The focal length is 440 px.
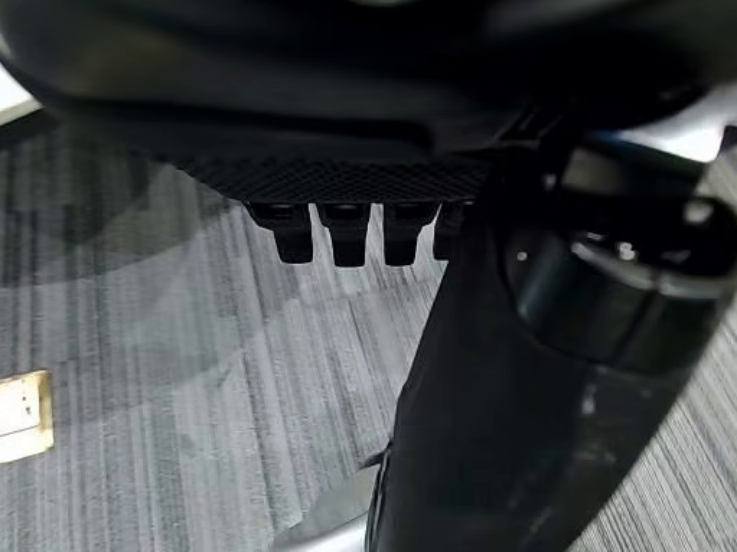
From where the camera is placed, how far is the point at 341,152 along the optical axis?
65mm

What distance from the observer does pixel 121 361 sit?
63.2 cm

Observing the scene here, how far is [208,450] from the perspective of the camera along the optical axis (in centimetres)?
57.9

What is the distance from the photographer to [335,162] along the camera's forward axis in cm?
6.9

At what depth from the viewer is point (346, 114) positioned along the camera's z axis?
0.185ft

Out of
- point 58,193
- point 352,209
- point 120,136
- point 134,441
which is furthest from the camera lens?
point 58,193

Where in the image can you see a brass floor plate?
[2,418]

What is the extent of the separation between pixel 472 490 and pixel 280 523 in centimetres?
57.1

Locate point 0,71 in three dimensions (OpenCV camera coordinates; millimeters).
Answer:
(-298, -165, 375)

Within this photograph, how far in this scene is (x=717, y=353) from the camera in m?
0.699

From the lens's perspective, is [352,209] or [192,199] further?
[192,199]

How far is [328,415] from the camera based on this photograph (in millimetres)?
613

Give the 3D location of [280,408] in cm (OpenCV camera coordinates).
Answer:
(-12.4, 19.0, 61.4)

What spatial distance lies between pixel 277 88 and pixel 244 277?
27.05 inches

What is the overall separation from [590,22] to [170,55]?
44 mm

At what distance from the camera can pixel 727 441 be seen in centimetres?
62.4

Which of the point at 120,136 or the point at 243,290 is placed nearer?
the point at 120,136

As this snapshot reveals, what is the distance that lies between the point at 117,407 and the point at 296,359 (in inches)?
9.85
